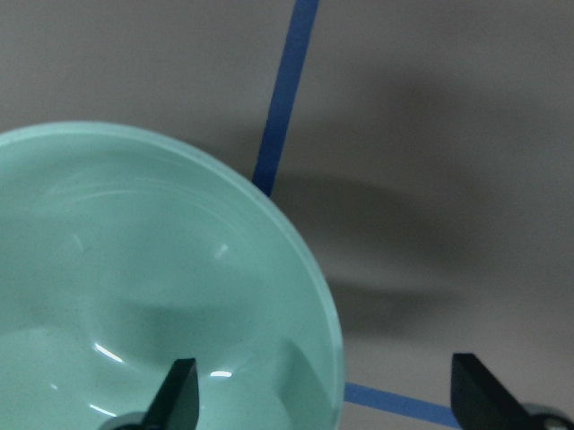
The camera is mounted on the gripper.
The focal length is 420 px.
The axial distance from the jaws to the green bowl at column 146, row 259 is 0.9 in.
To aim the arm at the green bowl at column 146, row 259, jog it 2.9 in left and 1.4 in up.
